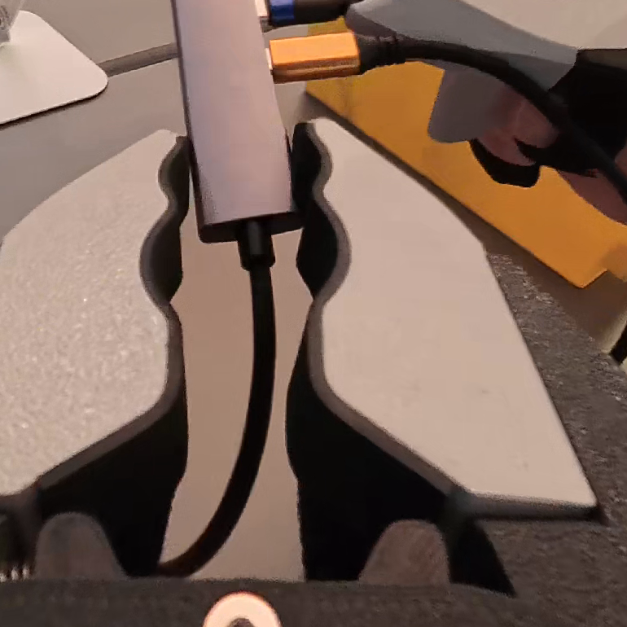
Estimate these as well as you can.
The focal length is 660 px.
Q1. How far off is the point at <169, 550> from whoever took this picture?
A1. 28.8 cm.

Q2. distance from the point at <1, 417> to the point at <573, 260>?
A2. 40.3 cm.

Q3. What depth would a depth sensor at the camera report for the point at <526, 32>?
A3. 15.3 cm.

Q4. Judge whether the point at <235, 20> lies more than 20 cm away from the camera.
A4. No.

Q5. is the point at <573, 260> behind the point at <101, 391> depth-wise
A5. Yes.

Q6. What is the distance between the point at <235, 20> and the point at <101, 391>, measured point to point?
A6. 10.5 cm.

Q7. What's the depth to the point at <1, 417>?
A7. 7.0 cm.

